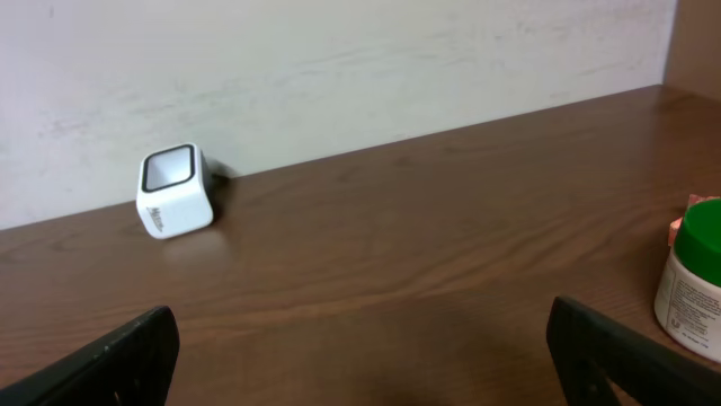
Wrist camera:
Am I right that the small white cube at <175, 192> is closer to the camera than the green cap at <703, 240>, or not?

No.

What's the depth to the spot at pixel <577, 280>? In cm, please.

30.2 cm.

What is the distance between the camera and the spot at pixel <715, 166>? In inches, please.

Depth: 15.5 in.

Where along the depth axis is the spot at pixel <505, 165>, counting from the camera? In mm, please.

Estimated at 482 mm.

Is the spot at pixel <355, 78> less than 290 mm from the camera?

No.

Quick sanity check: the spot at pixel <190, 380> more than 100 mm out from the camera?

Yes.

